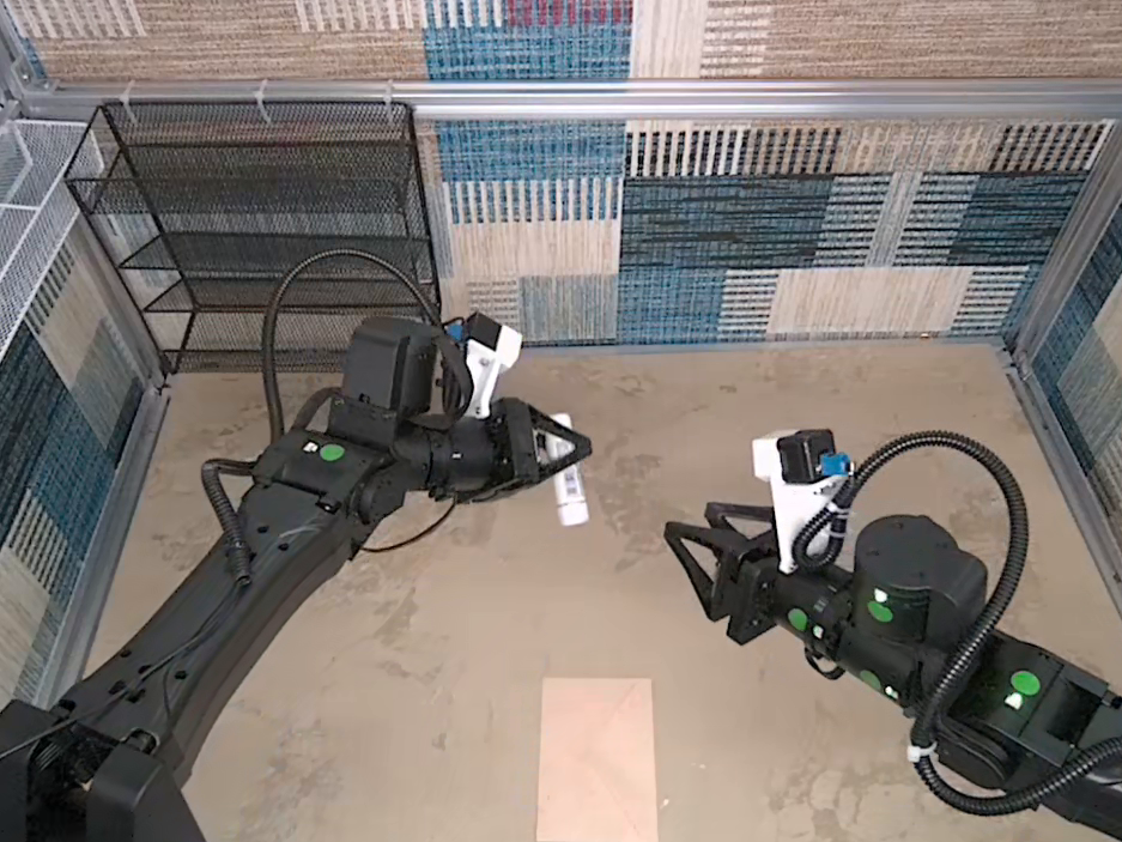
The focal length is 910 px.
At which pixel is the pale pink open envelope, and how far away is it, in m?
(596, 768), 0.882 m
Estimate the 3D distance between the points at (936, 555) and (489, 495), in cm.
33.7
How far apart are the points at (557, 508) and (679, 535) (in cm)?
12.3
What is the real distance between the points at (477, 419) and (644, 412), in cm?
49.4
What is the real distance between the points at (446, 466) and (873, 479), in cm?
30.0
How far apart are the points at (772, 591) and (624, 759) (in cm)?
34.6
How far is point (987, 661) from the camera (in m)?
0.549
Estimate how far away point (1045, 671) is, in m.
0.528
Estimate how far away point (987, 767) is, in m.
0.509
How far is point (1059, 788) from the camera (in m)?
0.478
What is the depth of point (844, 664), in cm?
58.6
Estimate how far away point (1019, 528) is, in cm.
53.0
